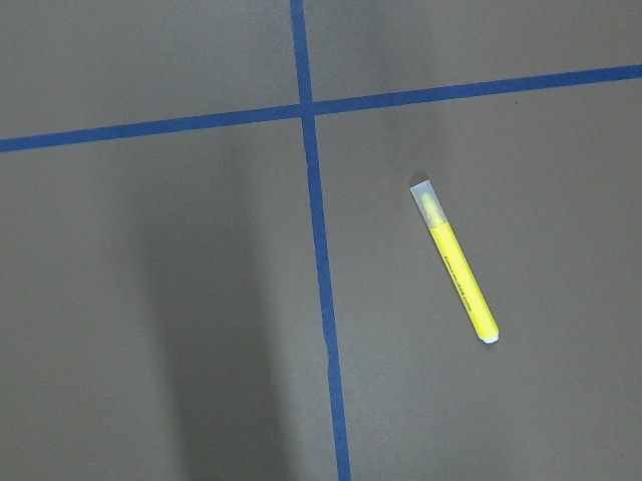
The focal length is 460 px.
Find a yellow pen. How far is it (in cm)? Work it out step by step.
Position in the image: (453, 261)
Opposite edges: (417, 179), (492, 342)
Span in pixels = √((492 - 417)² + (342 - 179)²) = 179 px
Actual span ≈ 13.8 cm
Depth = focal length × actual span / span in pixels = 460 × 13.8 / 179 = 35.5 cm
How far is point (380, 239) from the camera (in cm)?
36.3
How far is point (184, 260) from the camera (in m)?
0.369
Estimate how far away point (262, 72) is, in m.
0.358
